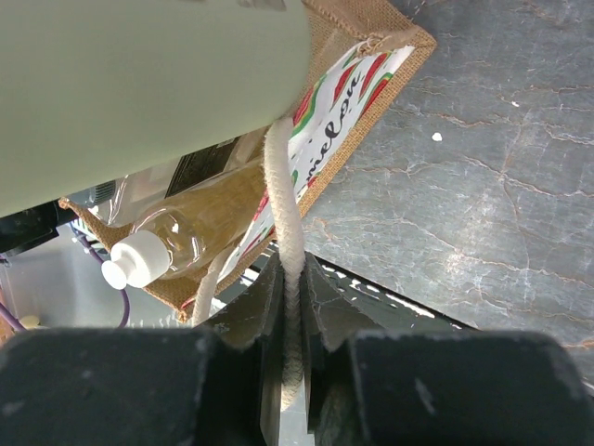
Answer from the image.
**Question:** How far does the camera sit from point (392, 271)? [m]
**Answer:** I'd say 0.343 m.

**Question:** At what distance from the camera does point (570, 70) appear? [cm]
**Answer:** About 23.1 cm from the camera.

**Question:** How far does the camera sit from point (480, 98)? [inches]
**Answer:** It's roughly 10.2 in from the lens.

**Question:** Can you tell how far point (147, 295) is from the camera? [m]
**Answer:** I'd say 0.524 m.

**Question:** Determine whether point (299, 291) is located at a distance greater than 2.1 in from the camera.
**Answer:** yes

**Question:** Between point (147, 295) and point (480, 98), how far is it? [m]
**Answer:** About 0.480 m, straight-line.

